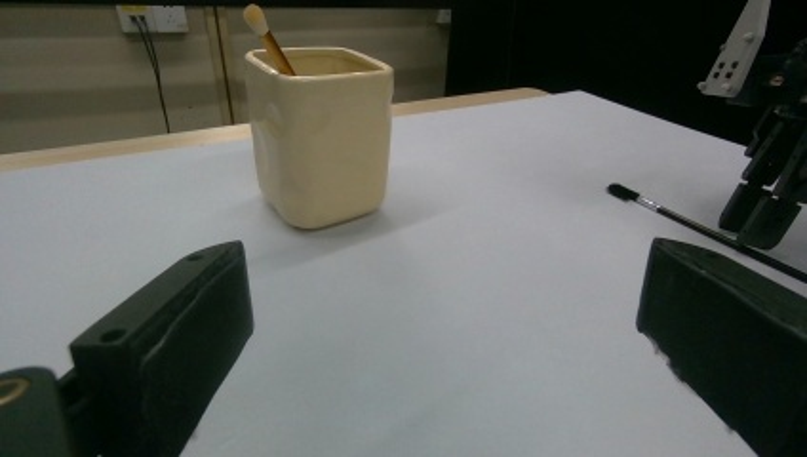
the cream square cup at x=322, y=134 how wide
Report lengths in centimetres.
9.5 centimetres.

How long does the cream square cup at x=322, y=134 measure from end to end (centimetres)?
13.6 centimetres.

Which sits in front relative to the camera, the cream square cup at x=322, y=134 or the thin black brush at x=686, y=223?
The cream square cup.

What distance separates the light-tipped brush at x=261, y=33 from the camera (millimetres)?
224 millimetres.

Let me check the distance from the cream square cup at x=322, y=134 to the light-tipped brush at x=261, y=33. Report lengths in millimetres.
64 millimetres.

